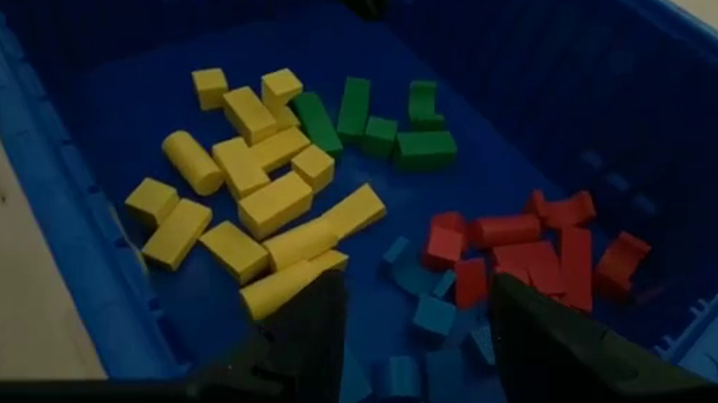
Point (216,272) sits 38.6 centimeters from the camera.
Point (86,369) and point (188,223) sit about 13.2 centimeters from each other.
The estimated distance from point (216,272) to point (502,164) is 32.0 centimeters.
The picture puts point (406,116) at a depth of 52.3 centimeters.
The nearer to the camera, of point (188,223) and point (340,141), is point (188,223).
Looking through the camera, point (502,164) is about 50.5 centimeters away.
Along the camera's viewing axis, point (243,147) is 43.4 centimeters out.
